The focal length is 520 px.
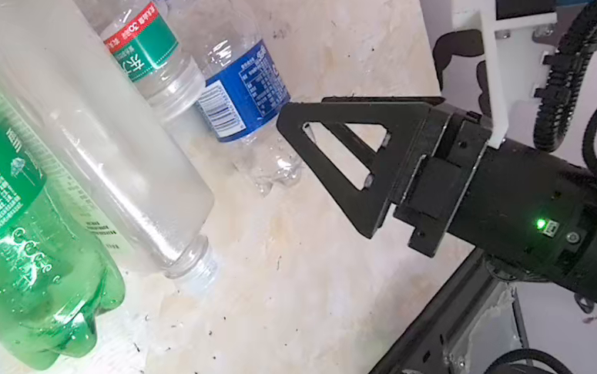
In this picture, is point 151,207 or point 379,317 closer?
point 151,207

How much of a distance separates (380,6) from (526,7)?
11.95 inches

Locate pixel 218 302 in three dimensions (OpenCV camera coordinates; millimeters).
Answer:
(-58, 75, 360)

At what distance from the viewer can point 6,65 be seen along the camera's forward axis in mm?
202

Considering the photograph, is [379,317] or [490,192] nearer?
[490,192]

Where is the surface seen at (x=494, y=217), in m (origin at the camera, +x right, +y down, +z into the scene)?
(0.092, 0.013, 0.283)

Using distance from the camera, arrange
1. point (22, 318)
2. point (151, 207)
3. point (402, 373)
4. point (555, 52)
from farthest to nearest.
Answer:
point (402, 373) > point (555, 52) > point (151, 207) > point (22, 318)

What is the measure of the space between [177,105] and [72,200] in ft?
0.275

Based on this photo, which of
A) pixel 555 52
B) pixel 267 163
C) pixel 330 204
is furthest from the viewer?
pixel 330 204

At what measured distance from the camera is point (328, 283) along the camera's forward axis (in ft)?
1.510

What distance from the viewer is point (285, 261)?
1.370 ft

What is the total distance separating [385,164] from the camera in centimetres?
26.8

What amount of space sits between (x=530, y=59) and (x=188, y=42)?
0.182 metres

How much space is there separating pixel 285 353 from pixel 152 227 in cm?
19.5

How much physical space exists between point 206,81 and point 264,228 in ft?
0.427

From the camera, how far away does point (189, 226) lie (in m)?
0.272

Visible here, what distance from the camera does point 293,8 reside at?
448 mm

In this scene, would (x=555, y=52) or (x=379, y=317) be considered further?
(x=379, y=317)

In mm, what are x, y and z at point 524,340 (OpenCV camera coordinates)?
(288, 189, 779)

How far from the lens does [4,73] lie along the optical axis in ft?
0.665

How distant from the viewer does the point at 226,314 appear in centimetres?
36.4

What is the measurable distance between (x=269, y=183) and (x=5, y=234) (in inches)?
7.58

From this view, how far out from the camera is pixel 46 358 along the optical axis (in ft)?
0.732
